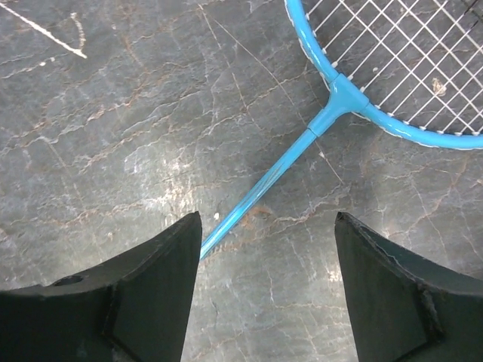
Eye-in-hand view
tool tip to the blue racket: 130 millimeters
